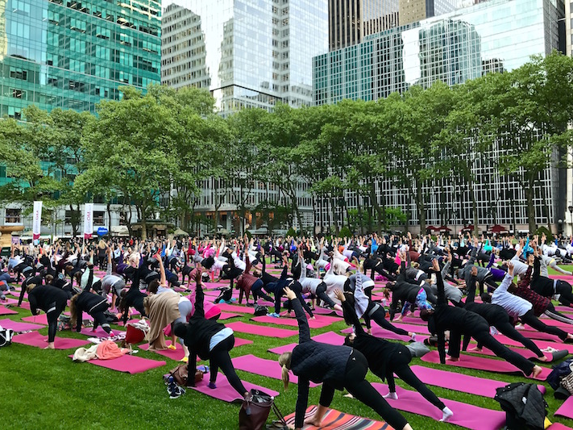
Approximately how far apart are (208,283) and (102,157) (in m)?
24.9

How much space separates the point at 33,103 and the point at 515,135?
2491 inches

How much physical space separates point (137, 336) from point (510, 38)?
83789mm

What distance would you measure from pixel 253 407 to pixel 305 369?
87 cm

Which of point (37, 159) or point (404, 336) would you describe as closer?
point (404, 336)

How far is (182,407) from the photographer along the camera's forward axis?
581 cm

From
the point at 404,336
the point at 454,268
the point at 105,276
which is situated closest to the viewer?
the point at 404,336

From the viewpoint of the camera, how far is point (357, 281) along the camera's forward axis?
8565 millimetres

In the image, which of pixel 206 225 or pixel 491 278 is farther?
pixel 206 225

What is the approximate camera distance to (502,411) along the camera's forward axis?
5.55 metres

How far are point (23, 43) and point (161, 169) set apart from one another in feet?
143

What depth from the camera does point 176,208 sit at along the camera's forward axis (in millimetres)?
46702

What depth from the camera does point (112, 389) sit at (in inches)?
258

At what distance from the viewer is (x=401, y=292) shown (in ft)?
34.9

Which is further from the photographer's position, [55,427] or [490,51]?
[490,51]

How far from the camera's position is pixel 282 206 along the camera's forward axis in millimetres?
67312

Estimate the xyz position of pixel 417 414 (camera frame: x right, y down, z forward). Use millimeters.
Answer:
(1645, 2496, 5472)

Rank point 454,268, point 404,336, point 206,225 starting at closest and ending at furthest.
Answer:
point 404,336
point 454,268
point 206,225

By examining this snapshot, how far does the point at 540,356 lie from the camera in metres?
7.48

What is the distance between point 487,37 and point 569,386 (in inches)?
3349

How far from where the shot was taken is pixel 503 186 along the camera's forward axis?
66978 mm

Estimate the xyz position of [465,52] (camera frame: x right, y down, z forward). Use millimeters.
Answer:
(32595, -29677, 79722)

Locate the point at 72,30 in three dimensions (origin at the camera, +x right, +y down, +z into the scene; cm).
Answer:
(-3431, -2952, 6884)
